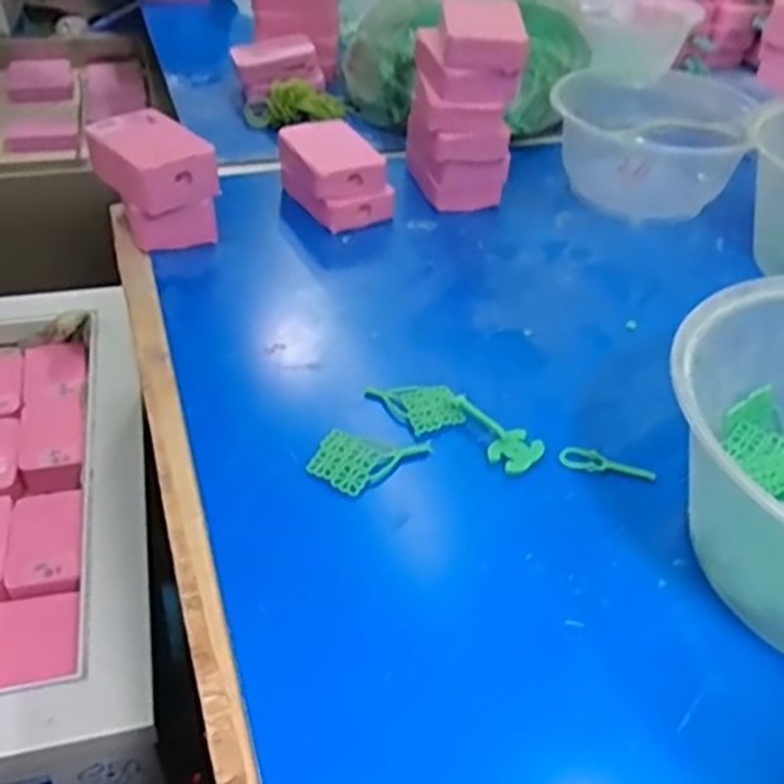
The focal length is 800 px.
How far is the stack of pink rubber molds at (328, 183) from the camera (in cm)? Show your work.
Opposite edges: (283, 188), (392, 188)
Physical span ~ 6.8 cm
Span in pixels = 392 - 283 = 109 px
Depth = focal length * physical span / span in pixels = 800 * 6.8 / 109 = 49.9 cm
